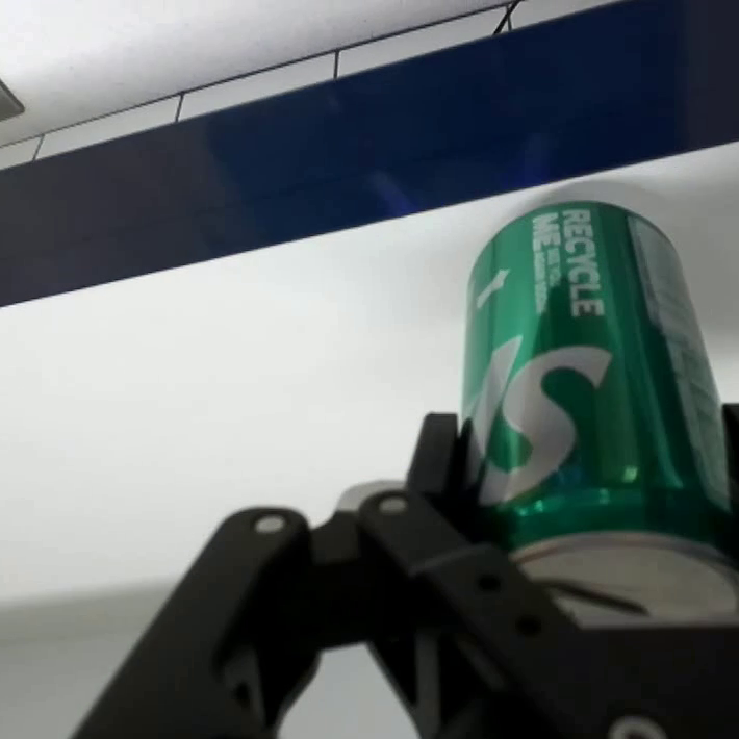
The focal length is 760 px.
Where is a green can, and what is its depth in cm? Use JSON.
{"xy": [591, 402], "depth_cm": 14.0}
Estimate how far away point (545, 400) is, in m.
0.143
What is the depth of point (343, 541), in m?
0.120
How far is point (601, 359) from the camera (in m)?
0.147
